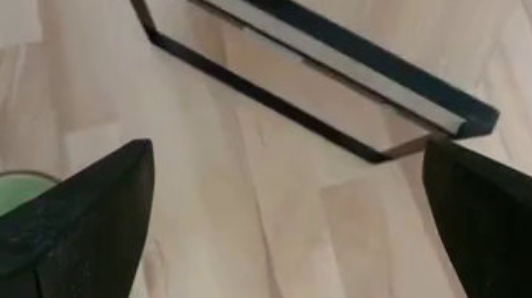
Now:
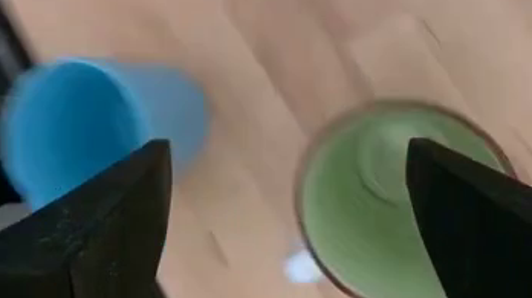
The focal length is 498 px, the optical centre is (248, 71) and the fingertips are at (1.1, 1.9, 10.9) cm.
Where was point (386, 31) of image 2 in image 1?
[97, 131]
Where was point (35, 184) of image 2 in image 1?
out of view
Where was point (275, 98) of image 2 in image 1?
out of view
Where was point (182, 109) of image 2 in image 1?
out of view
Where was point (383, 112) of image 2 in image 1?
[32, 180]
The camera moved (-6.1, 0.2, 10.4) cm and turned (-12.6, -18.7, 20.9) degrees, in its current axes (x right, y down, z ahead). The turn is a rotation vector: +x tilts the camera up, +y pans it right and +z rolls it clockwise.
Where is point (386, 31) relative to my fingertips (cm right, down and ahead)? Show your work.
Match in image 1: (97, 131)
Lens distortion: small
With the camera's turn undone = (97, 131) rotated by (12.6, 18.7, -20.9) degrees = (272, 41)
Parallax in x = 272 − 386 = -114 px
Pixels from centre = 272 − 248 = 24 px
Depth = (focal length × move right − pixels from centre × move ahead) ÷ parallax = (498 × (-6.1) − 24 × 10.4) ÷ (-114) = (-3037.8 − 249.6) ÷ (-114) = -3287.4 ÷ (-114) = 28.8 cm
Right of the camera = (x − centre x) × depth ÷ focal length = (386 − 248) × 28.8 ÷ 498 = 8.0 cm
Down from the camera = (y − centre y) × depth ÷ focal length = (31 − 71) × 28.8 ÷ 498 = -2.3 cm
Offset = (right, down, depth) − fingertips = (8.0, -2.3, 28.8) − (1.1, 1.9, 10.9) = (6.9, -4.2, 17.9) cm
Between the fingers? no
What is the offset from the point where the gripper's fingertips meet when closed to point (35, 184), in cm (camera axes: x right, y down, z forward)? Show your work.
Match in image 1: out of view, so can't triangulate
Estimated depth ≈ 27.3 cm
Right of the camera = (x − centre x) × depth ÷ focal length = (35 − 248) × 27.3 ÷ 498 = -11.7 cm
Down from the camera = (y − centre y) × depth ÷ focal length = (184 − 71) × 27.3 ÷ 498 = 6.2 cm
Offset = (right, down, depth) − fingertips = (-11.7, 6.2, 27.3) − (1.1, 1.9, 10.9) = (-12.8, 4.3, 16.4) cm
Between the fingers? no
